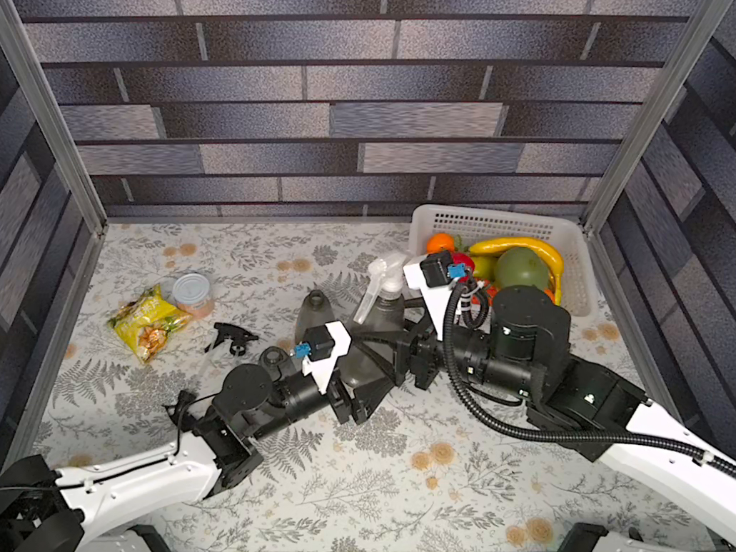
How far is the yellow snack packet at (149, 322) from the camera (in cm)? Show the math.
Real size ≈ 11.0 cm
Endpoints: (127, 342), (171, 302)
Apparent size = √((171 − 127)² + (342 − 302)²) = 59 px
Focal length ≈ 520 px
Depth = focal length × real size ÷ apparent size = 520 × 11.0 ÷ 59 = 96.9 cm
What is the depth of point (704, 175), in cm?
91.5
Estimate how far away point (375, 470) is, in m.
0.87
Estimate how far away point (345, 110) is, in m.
1.06
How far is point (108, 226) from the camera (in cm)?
124.1
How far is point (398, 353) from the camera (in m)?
0.56
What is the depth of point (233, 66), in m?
0.98
